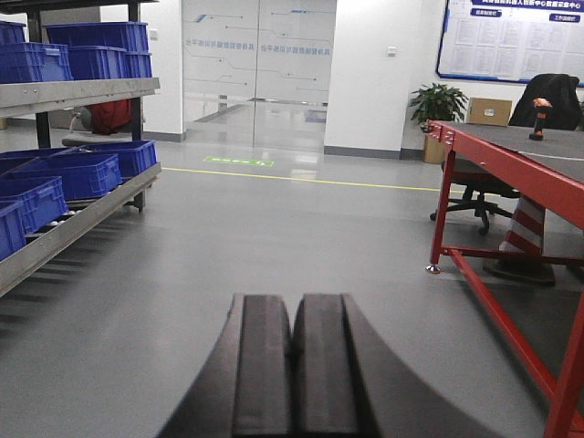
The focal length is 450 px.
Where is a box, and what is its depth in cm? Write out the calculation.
Pixel: (485, 111)
Opposite edges: (468, 110), (510, 113)
Span in pixels = √((510 − 468)² + (113 − 110)²) = 42 px
Real span ≈ 23.0 cm
Depth = focal length × real span ÷ span in pixels = 450 × 23.0 ÷ 42 = 246.4 cm
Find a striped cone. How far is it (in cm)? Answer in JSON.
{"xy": [524, 237], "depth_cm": 231.3}
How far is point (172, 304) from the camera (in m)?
1.906
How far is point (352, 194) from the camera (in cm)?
373.6
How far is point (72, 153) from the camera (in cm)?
260.4
